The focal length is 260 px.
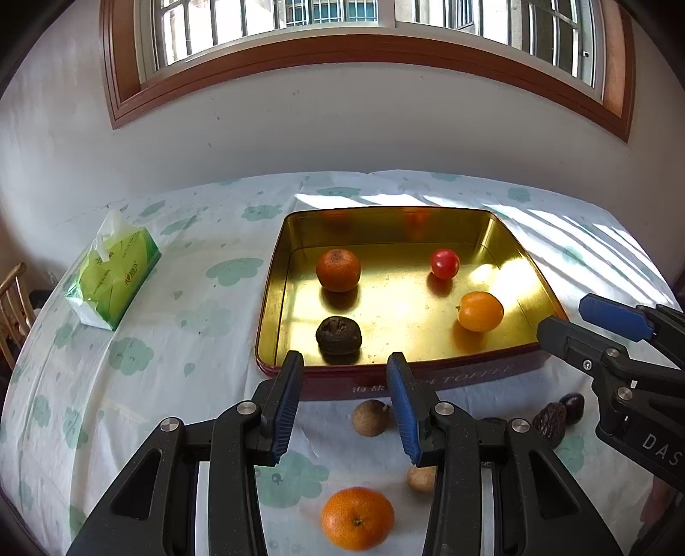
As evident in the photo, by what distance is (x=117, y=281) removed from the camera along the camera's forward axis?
8.79 inches

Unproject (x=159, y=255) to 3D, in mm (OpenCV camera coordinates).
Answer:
(-260, -48, 304)

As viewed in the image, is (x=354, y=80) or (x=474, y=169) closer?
(x=354, y=80)

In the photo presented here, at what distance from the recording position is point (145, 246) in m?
0.27

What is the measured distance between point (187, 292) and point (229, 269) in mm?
56

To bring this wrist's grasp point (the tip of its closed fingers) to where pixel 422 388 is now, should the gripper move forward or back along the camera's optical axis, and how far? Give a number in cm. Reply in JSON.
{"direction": "back", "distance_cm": 4.2}

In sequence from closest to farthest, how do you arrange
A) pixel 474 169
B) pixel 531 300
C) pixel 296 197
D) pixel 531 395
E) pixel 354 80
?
pixel 531 395 → pixel 531 300 → pixel 296 197 → pixel 354 80 → pixel 474 169

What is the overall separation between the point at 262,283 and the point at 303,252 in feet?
0.20

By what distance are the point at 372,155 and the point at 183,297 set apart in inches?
19.49

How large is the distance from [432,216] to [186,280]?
293 millimetres

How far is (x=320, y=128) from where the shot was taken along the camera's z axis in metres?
0.51

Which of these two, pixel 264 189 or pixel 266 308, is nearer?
pixel 266 308

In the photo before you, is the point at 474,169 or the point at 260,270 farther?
the point at 474,169

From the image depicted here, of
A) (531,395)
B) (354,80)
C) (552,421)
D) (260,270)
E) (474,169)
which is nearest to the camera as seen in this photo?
(552,421)

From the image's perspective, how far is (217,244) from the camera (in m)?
0.32

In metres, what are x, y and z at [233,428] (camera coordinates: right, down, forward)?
(-0.033, 0.041, 0.064)

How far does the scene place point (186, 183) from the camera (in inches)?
23.49

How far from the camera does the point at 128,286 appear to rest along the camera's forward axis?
23.9 centimetres

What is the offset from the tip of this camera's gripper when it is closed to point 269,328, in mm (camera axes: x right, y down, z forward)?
(-55, -5, 58)

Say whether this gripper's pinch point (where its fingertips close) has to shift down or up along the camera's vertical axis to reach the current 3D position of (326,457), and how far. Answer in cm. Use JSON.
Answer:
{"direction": "down", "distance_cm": 7.7}

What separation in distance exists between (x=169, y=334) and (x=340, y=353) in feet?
0.57

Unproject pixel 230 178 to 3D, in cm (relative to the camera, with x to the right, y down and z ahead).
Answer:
(-29.4, -28.6, 59.4)

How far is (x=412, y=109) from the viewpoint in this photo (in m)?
0.46

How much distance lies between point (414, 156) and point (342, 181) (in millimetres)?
237

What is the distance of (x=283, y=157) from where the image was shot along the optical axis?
55.7 centimetres

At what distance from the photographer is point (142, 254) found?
264mm

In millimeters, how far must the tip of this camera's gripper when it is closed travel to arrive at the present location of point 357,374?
21
